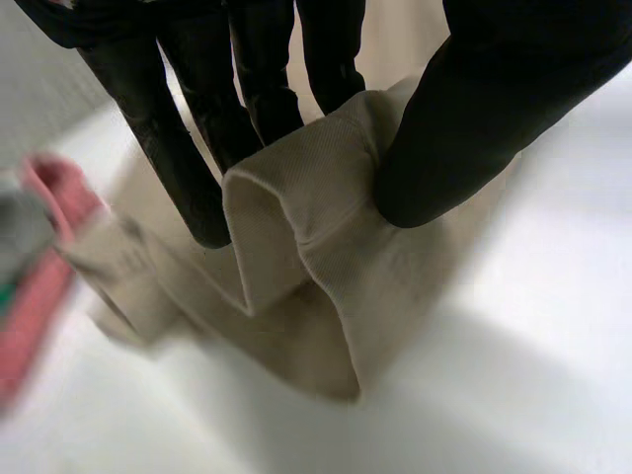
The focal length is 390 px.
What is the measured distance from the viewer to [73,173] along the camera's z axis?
0.350m

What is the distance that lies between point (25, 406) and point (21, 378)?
0.017m

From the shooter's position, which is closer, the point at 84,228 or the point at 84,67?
the point at 84,228

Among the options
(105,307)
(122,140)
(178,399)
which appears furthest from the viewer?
(122,140)

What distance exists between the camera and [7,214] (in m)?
0.270

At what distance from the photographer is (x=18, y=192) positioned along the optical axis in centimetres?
27.8

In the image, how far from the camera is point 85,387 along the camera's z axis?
0.193 metres

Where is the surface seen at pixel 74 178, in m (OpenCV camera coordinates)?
(-0.215, -0.055, 0.341)

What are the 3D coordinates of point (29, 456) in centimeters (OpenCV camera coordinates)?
(-12.9, 9.7, 17.3)

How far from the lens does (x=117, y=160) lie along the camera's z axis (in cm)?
42.1

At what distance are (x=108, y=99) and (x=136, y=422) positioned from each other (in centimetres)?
63.7

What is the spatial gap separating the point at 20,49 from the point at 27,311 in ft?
1.727

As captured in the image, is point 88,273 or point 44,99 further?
point 44,99

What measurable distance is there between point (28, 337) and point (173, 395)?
0.104m

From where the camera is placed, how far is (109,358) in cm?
20.4

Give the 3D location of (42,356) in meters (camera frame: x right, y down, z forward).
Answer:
(-0.155, 0.066, 0.217)

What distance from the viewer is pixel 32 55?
57.1 cm

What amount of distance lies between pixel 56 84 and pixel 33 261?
0.475m

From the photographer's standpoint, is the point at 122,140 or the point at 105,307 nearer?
the point at 105,307

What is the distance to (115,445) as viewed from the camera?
6.78 inches

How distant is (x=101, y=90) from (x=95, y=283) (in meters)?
0.531

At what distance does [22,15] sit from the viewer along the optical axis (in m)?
0.554

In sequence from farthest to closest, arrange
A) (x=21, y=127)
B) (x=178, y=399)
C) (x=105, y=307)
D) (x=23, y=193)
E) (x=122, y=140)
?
(x=21, y=127) → (x=122, y=140) → (x=23, y=193) → (x=105, y=307) → (x=178, y=399)
